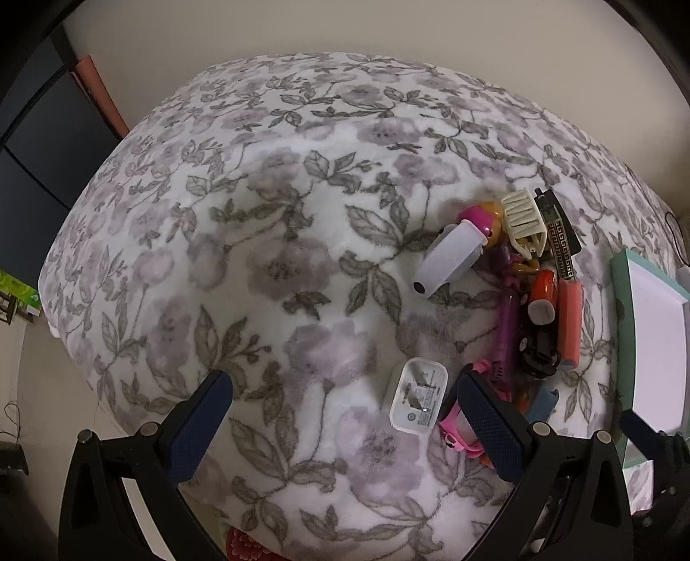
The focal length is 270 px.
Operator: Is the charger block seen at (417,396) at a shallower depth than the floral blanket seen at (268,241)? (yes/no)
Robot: Yes
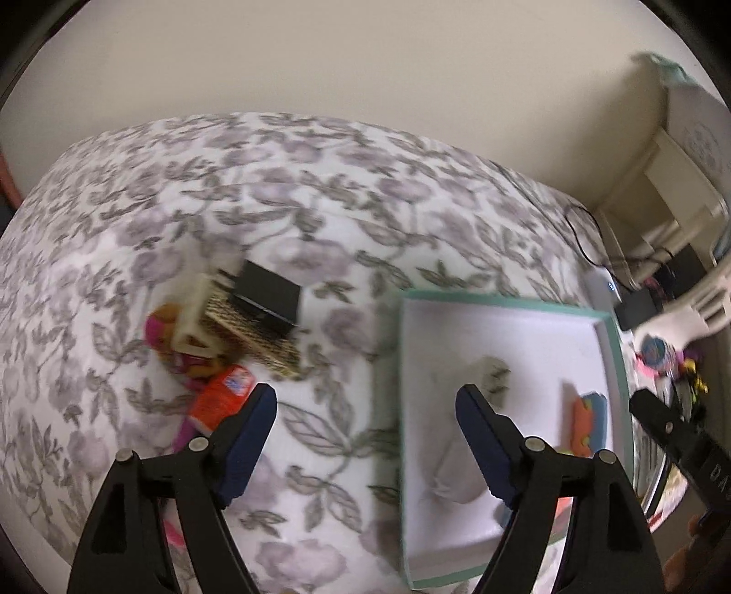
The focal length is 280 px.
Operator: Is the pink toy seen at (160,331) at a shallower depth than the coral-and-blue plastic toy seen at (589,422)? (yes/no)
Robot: Yes
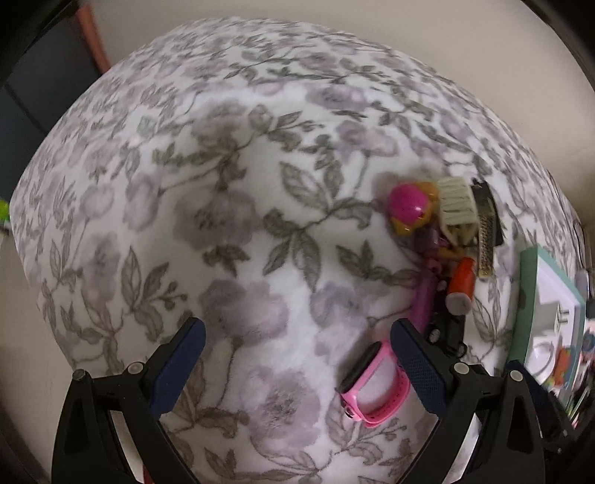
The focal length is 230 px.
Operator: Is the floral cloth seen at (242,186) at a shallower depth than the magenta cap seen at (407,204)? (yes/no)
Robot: No
